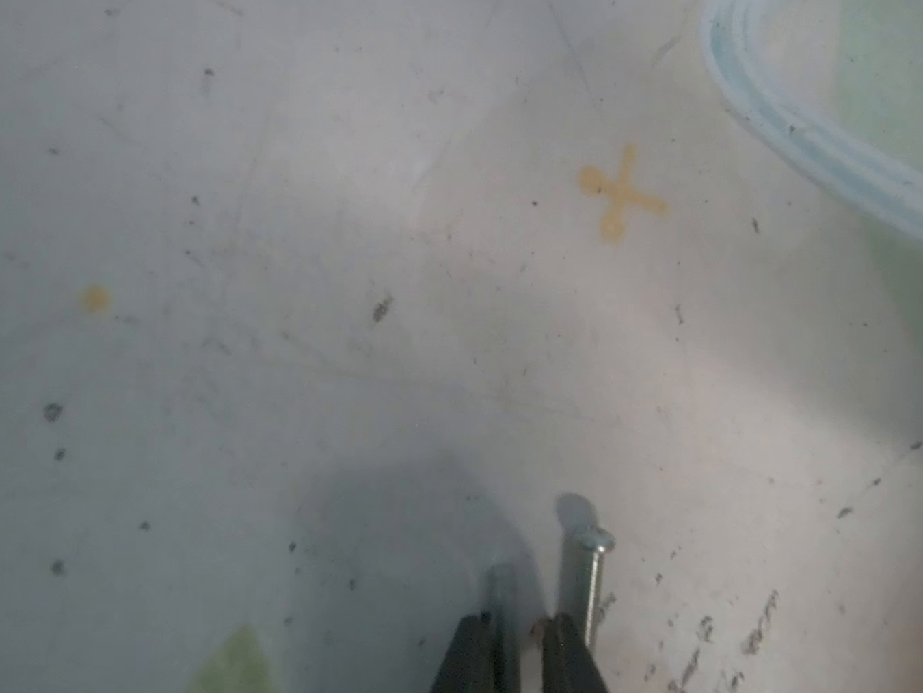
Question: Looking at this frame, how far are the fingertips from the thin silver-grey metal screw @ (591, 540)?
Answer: About 23 mm from the thin silver-grey metal screw @ (591, 540).

